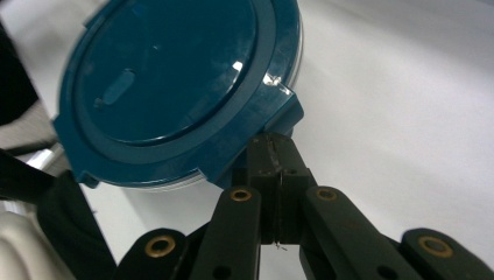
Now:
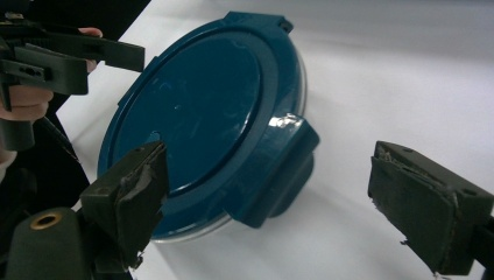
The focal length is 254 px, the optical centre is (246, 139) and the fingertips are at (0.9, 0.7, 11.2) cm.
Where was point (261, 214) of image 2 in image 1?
[233, 177]
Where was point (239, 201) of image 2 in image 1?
[215, 164]
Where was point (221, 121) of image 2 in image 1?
[207, 74]
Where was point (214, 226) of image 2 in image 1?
[187, 183]
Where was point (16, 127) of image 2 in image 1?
out of view
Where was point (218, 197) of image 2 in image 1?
[194, 155]
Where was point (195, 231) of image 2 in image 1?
[166, 184]
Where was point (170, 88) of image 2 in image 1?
[150, 22]
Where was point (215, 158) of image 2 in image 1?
[196, 114]
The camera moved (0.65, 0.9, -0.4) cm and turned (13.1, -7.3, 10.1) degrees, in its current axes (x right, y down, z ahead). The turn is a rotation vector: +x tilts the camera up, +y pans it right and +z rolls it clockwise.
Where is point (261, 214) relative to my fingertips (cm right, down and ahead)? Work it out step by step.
Same point in image 1: (233, 177)
Lens distortion: small
Without the rotation = (233, 177) rotated by (-13.1, 7.3, -10.1) degrees = (278, 239)
Shift in y = 239 − 214 = 25 px
Pixels from centre = 239 − 139 = 100 px
Depth = (focal length × move down − pixels from centre × move ahead) / shift = (254 × 0.9 − 100 × (-0.4)) / 25 = (228.6 − (-40)) / 25 = 268.6 / 25 = 10.7 cm
Right of the camera = (x − centre x) × depth / focal length = (261 − 246) × 10.7 / 254 = 0.6 cm
Down from the camera = (y − centre y) × depth / focal length = (214 − 139) × 10.7 / 254 = 3.2 cm
From the fingertips = (right, down, depth) − fingertips = (0.6, 3.2, 10.7) − (0.9, 0.7, 11.2) = (-0.3, 2.5, -0.5) cm
Between the fingers? no
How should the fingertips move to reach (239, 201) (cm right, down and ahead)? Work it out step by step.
Same point in image 1: (215, 164)
Lens distortion: small
Without the rotation = (215, 164) rotated by (-13.1, 7.3, -10.1) degrees = (257, 227)
Shift in y = 227 − 201 = 26 px
Pixels from centre = 227 − 139 = 88 px
Depth = (focal length × move down − pixels from centre × move ahead) / shift = (254 × 0.9 − 88 × (-0.4)) / 26 = (228.6 − (-35.2)) / 26 = 263.8 / 26 = 10.1 cm
Right of the camera = (x − centre x) × depth / focal length = (239 − 246) × 10.1 / 254 = -0.3 cm
Down from the camera = (y − centre y) × depth / focal length = (201 − 139) × 10.1 / 254 = 2.5 cm
From the fingertips = (right, down, depth) − fingertips = (-0.3, 2.5, 10.1) − (0.9, 0.7, 11.2) = (-1.2, 1.8, -1.1) cm
Between the fingers? maybe
